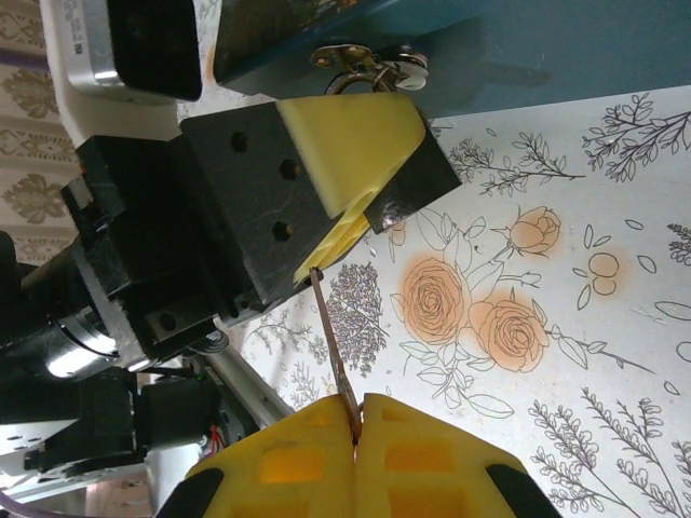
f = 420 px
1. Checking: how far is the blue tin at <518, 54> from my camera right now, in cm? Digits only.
11.2
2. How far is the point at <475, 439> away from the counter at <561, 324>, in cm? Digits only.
8.8
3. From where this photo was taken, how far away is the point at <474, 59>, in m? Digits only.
0.119
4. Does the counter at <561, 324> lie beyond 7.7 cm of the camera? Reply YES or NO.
YES
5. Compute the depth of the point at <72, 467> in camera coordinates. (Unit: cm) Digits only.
33.3
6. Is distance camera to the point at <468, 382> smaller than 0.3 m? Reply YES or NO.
YES
